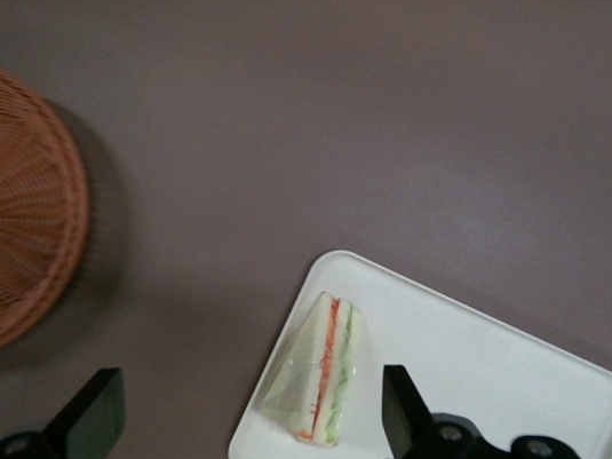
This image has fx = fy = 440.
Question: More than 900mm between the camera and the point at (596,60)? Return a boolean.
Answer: false

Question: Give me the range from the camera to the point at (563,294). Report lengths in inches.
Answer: 18.7in

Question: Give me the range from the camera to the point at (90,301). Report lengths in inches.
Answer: 18.7in

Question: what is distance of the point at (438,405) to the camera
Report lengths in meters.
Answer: 0.471m

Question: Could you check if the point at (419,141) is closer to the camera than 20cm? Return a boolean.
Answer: false

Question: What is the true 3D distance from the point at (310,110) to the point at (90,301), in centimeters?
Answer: 31.1cm

